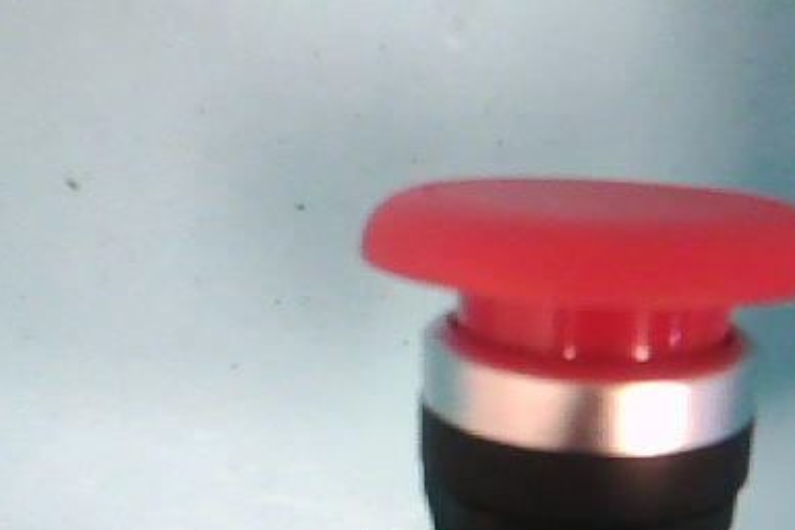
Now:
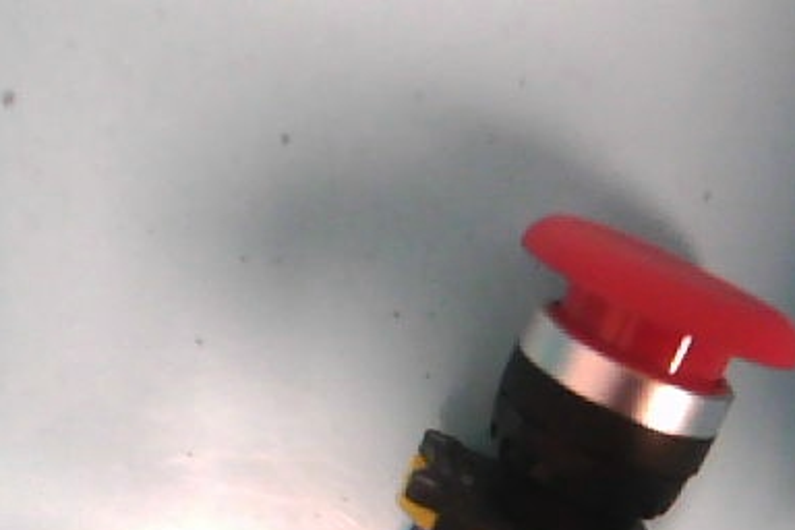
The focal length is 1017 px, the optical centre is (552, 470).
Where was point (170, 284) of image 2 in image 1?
[209, 335]
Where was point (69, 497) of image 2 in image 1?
[123, 523]
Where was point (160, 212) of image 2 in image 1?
[199, 275]
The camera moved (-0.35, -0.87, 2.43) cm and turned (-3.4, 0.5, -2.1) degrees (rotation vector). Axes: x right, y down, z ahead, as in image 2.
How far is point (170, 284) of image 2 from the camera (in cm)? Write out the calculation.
In image 1: (209, 335)
Lens distortion: small
Without the rotation = (209, 335) rotated by (3.4, -0.5, 2.1) degrees = (202, 260)
Disparity in x = 202 - 170 = 32 px
Pixels from centre = 202 - 552 = -350 px
Depth = (focal length * move right - pixels from centre * move ahead) / disparity = (1017 * (-0.35) - (-350) * 2.43) / 32 = (-355.95 - (-850.5)) / 32 = 494.55 / 32 = 15.5 cm
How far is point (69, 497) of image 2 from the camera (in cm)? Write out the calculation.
In image 1: (123, 523)
Lens distortion: small
Without the rotation = (123, 523) rotated by (3.4, -0.5, 2.1) degrees = (112, 447)
Disparity in y = 447 - 497 = -50 px
Pixels from centre = 447 - 470 = -23 px
Depth = (focal length * move down - pixels from centre * move ahead) / disparity = (1017 * (-0.87) - (-23) * 2.43) / (-50) = (-884.79 - (-55.89)) / (-50) = -828.9 / (-50) = 16.6 cm
